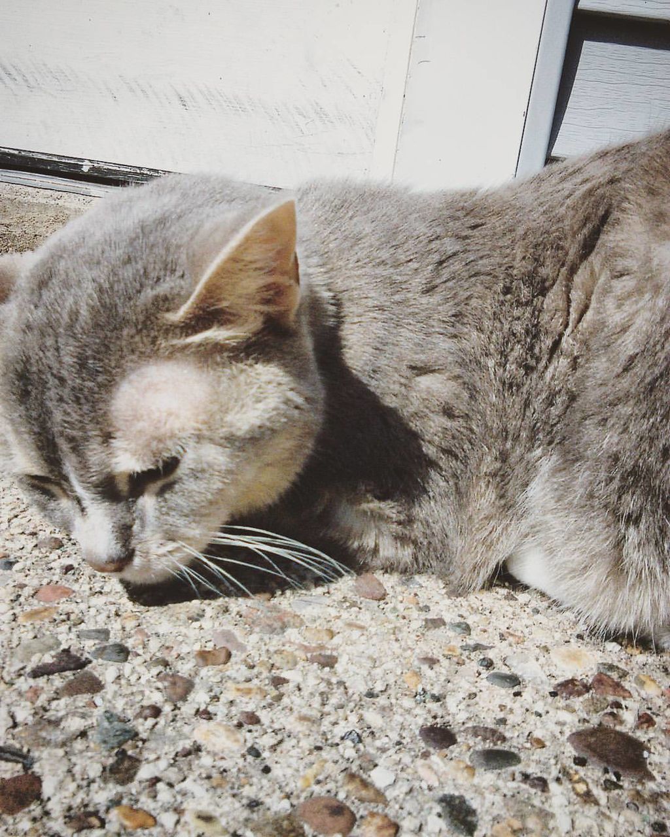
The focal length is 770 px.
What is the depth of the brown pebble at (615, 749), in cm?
24.1
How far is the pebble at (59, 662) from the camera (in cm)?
25.2
